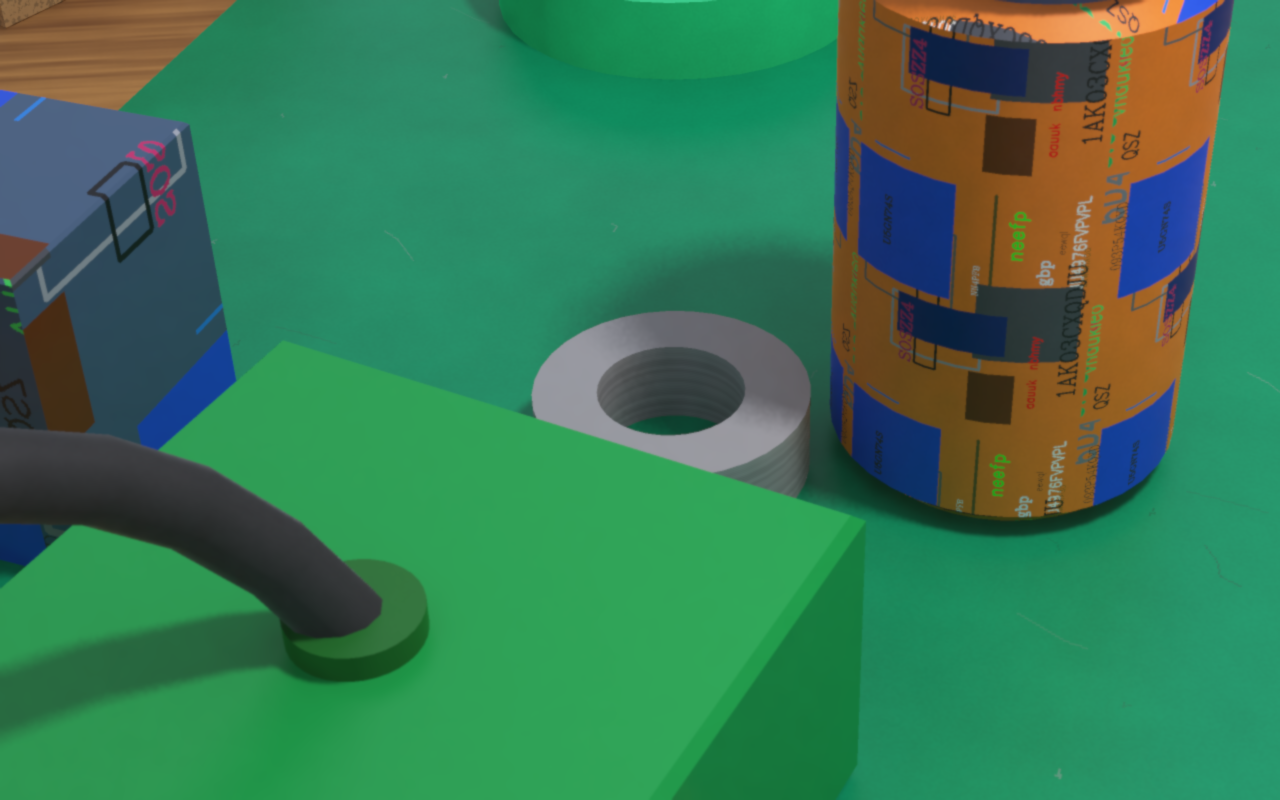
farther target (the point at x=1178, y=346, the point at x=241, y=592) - the point at x=1178, y=346
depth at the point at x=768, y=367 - 0.47 meters
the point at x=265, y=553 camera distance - 0.32 meters
